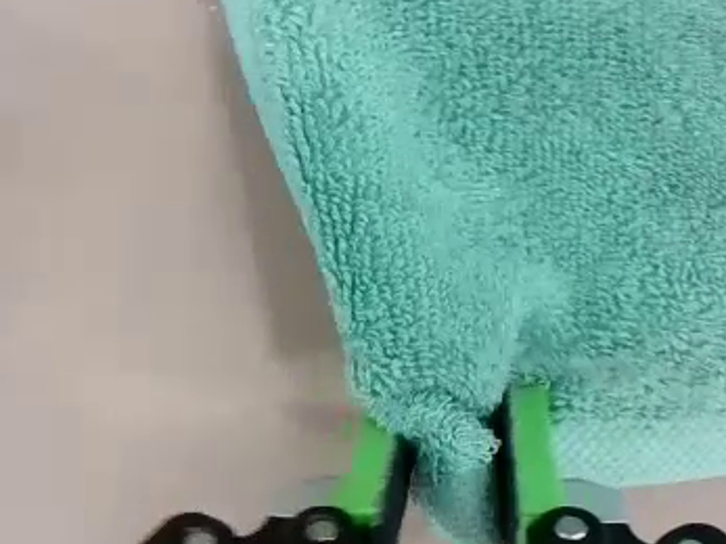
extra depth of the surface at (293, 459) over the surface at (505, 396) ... 2.9 centimeters
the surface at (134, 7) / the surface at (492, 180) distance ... 7.2 centimeters
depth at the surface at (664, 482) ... 15.0 centimeters
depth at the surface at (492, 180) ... 13.0 centimeters
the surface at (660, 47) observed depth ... 12.0 centimeters
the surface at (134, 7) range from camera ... 12.9 centimeters
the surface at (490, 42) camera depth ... 12.1 centimeters
